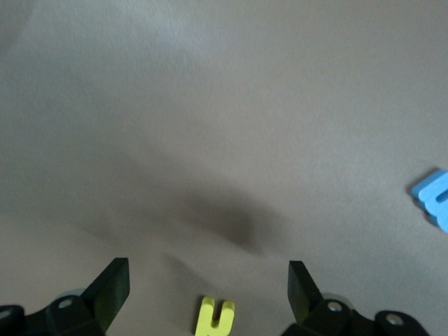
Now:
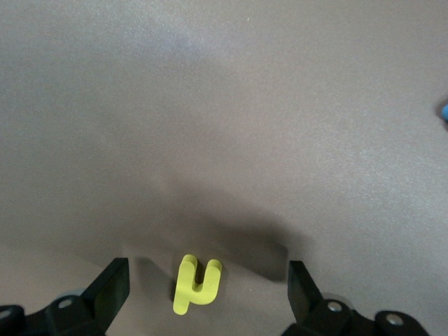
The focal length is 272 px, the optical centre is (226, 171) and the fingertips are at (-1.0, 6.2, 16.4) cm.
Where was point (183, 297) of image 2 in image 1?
[203, 332]
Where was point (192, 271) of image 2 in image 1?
[210, 312]
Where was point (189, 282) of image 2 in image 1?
[208, 321]
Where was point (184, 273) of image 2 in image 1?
[203, 313]
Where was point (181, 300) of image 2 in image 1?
[201, 334]
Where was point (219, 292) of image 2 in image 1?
[233, 328]
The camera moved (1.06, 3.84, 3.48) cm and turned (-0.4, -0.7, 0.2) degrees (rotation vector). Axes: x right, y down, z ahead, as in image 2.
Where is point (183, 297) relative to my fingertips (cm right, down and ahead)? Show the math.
In image 1: (203, 332)
Lens distortion: small
Without the rotation = (203, 332) rotated by (0.4, 0.7, -0.2) degrees = (207, 329)
Shift in y = 329 - 297 = 32 px
Pixels from centre = 329 - 171 = 158 px
Depth = (focal length * move down - pixels from centre * move ahead) / shift = (272 * 3.84 - 158 * 3.48) / 32 = (1044.48 - 549.84) / 32 = 494.64 / 32 = 15.5 cm
Right of the camera = (x - centre x) * depth / focal length = (183 - 226) * 15.5 / 272 = -2.5 cm
Down from the camera = (y - centre y) * depth / focal length = (297 - 171) * 15.5 / 272 = 7.2 cm
Offset = (right, down, depth) - fingertips = (-2.5, 7.2, 15.5) - (-1.0, 6.2, 16.4) = (-1.5, 1.0, -0.9) cm
If I closed now, would that point be between the fingertips? yes
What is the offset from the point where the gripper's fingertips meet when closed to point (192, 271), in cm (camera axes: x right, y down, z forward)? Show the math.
In image 1: (210, 312)
Lens distortion: small
Without the rotation = (210, 312) rotated by (0.4, 0.7, -0.2) degrees = (214, 310)
Shift in y = 310 - 271 = 39 px
Pixels from centre = 310 - 171 = 139 px
Depth = (focal length * move down - pixels from centre * move ahead) / shift = (272 * 3.84 - 139 * 3.48) / 39 = (1044.48 - 483.72) / 39 = 560.76 / 39 = 14.4 cm
Right of the camera = (x - centre x) * depth / focal length = (192 - 226) * 14.4 / 272 = -1.8 cm
Down from the camera = (y - centre y) * depth / focal length = (271 - 171) * 14.4 / 272 = 5.3 cm
Offset = (right, down, depth) - fingertips = (-1.8, 5.3, 14.4) - (-1.0, 6.2, 16.4) = (-0.8, -0.9, -2.0) cm
If I closed now, would that point be between the fingertips? maybe
